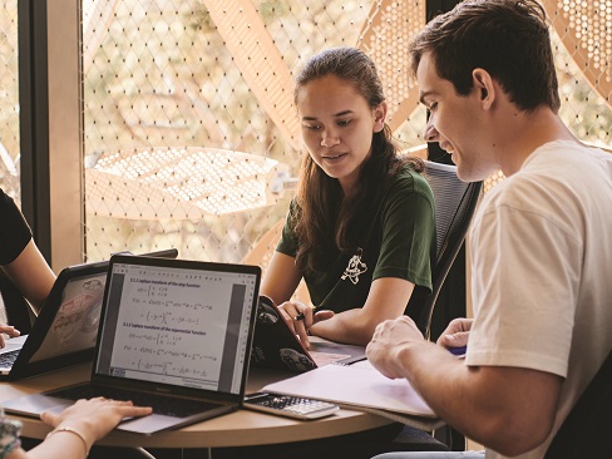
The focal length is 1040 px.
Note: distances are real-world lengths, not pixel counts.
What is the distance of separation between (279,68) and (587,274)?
1996 millimetres

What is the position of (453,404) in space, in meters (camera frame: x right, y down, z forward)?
(0.20, 0.24, 1.49)

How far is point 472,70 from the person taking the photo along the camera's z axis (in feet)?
5.57

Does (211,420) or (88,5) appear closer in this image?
(211,420)

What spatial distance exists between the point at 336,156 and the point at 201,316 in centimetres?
94

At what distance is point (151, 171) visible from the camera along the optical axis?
3.46 metres

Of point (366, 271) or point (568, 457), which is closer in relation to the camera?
point (568, 457)

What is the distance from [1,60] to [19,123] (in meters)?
0.25

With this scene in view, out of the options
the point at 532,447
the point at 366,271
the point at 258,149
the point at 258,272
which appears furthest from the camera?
the point at 258,149

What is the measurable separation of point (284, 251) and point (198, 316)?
0.98 m

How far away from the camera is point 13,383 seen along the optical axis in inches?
74.1

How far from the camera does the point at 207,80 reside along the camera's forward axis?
340 cm

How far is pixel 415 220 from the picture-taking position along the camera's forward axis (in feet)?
8.16

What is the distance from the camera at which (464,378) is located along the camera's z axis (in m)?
1.48

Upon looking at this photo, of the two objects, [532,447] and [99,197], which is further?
[99,197]

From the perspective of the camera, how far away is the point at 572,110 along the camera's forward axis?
124 inches

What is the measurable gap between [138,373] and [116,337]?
0.08 metres

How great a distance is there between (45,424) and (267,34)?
195cm

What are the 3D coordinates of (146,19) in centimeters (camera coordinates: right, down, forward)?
(-54, -71, 343)

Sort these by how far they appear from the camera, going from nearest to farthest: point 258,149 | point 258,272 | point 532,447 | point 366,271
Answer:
point 532,447
point 258,272
point 366,271
point 258,149

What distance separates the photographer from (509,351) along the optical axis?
142 centimetres

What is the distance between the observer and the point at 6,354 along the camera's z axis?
212cm

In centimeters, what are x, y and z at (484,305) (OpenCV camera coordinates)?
(25, 10, 147)
